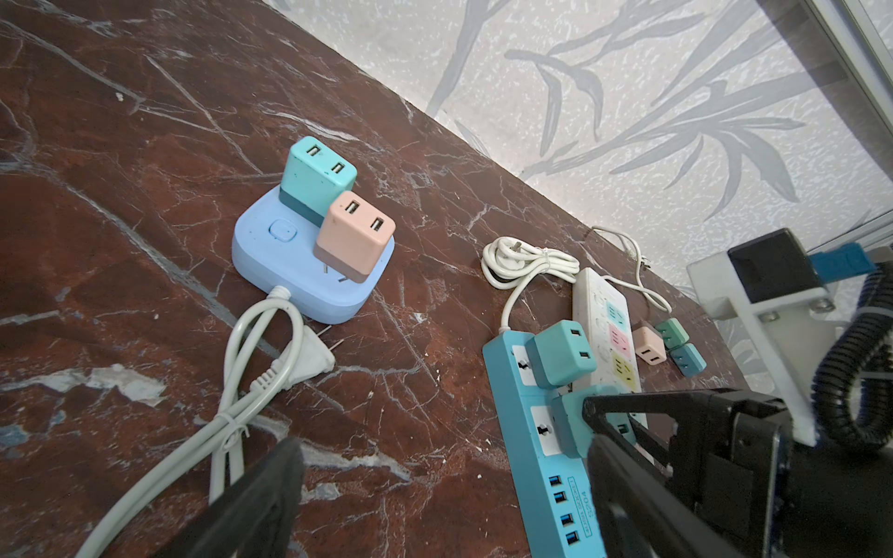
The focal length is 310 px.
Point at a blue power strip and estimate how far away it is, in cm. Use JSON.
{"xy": [550, 477], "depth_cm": 22.9}
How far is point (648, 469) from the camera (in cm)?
18.2
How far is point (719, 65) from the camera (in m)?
0.469
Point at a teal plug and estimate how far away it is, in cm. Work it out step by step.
Location: (317, 175)
Edge pixels: (291, 209), (333, 151)
Size in pixels = √((333 - 291)² + (209 - 151)²) = 72 px
Actual size ≈ 4.9 cm
Distance = focal length · actual size / size in pixels = 310 · 4.9 / 72 = 21.1 cm
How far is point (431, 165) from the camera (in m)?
0.434
